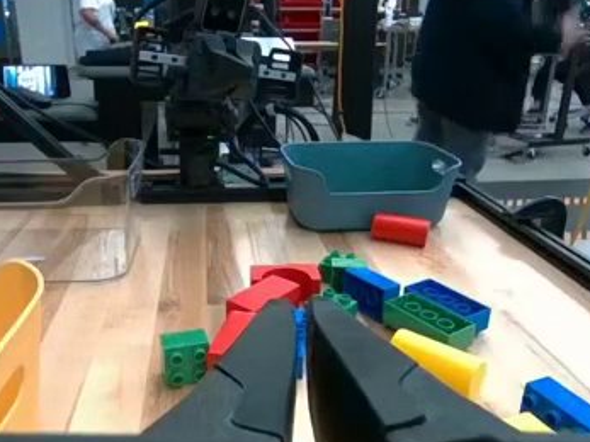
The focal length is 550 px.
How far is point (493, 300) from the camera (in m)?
0.502
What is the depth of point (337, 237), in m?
0.644
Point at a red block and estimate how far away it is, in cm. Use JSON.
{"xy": [398, 228], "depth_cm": 62.1}
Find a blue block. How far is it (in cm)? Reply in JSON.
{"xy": [429, 288], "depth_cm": 47.4}
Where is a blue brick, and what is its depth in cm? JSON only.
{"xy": [373, 288], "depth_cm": 46.5}
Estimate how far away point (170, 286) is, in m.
0.526
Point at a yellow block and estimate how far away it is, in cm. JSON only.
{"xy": [459, 369], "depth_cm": 36.3}
